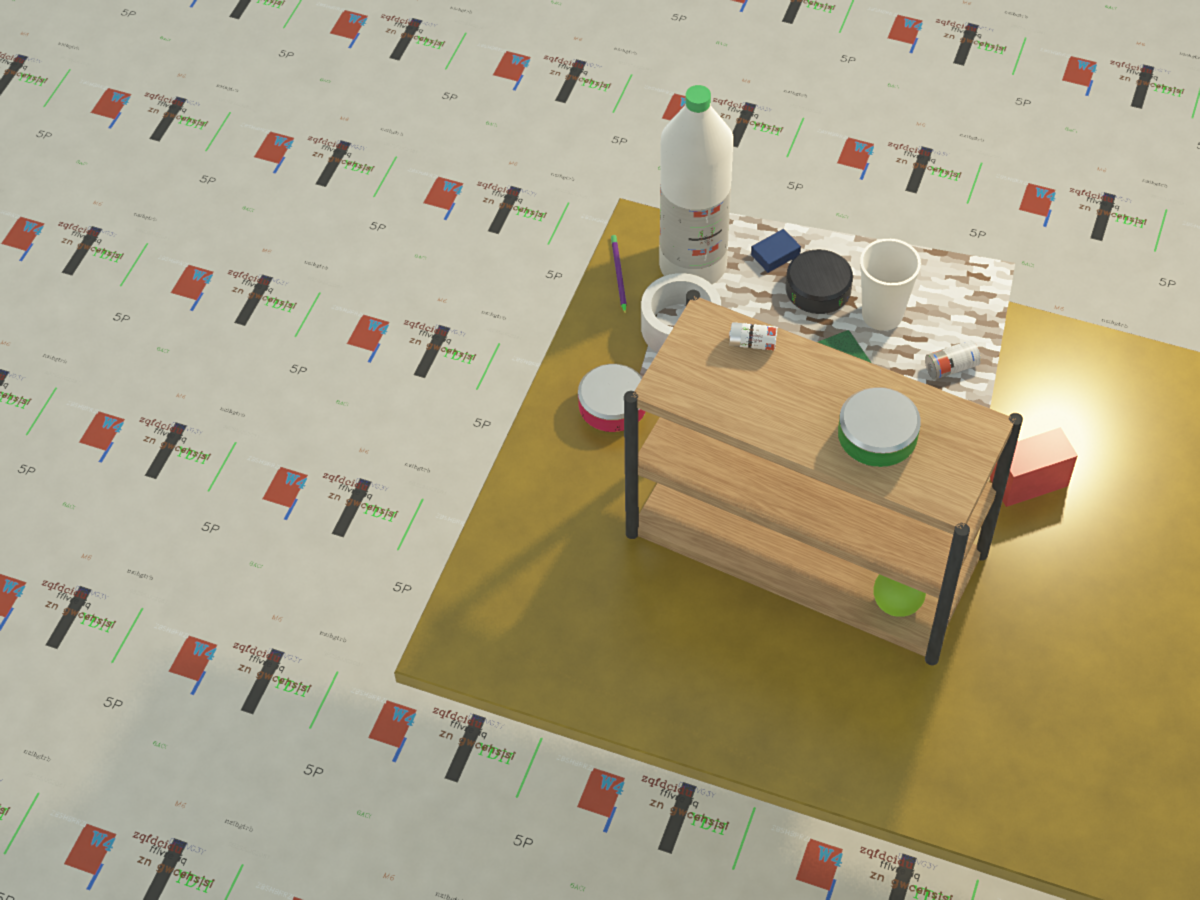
[INFO] depth to the surface at column 750, row 401 (m): 2.3
[INFO] range to the can @ column 879, row 427 (m): 2.2
[INFO] deeper of the cup @ column 887, row 282 and the battery @ column 753, row 336: cup
[INFO] estimated depth of the pen @ column 618, row 272 (m): 2.7
[INFO] range the can @ column 879, row 427 to the battery @ column 753, row 336 (m): 0.2
